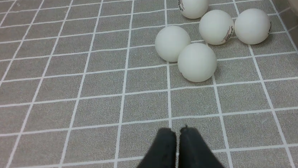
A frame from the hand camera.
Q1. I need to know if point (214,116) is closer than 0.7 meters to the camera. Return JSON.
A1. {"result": true}

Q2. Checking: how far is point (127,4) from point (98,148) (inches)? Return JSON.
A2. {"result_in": 9.5}

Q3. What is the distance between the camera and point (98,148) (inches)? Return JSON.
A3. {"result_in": 11.3}

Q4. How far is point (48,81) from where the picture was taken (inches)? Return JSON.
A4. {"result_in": 14.1}

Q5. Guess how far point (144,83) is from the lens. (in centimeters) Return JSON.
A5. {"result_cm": 33.9}

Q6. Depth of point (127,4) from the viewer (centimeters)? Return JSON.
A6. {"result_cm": 45.9}

